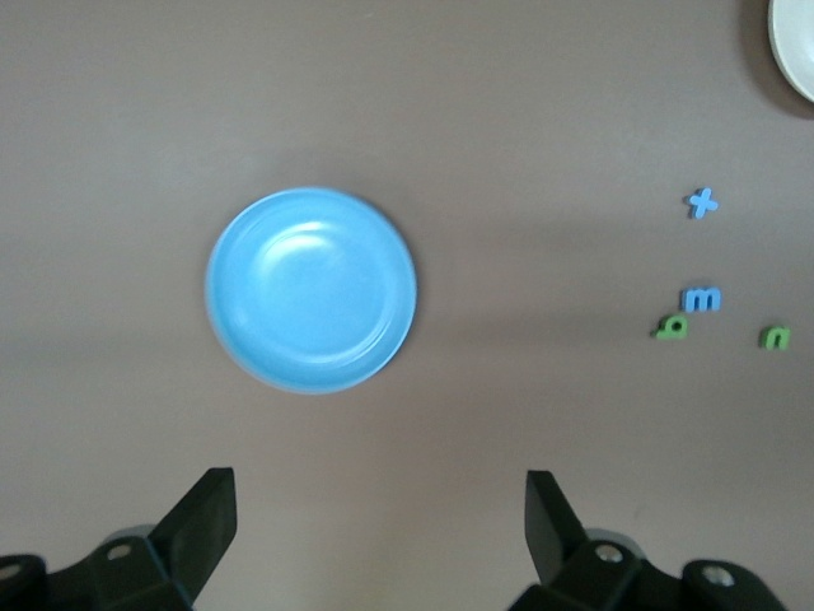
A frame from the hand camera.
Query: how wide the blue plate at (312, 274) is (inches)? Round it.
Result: 8 in
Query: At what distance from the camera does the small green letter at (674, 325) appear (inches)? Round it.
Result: 21 in
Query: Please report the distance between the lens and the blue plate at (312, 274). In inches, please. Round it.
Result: 19 in
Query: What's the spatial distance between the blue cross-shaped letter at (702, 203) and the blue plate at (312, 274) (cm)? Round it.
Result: 39 cm
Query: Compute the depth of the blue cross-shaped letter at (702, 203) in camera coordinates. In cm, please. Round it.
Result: 49 cm
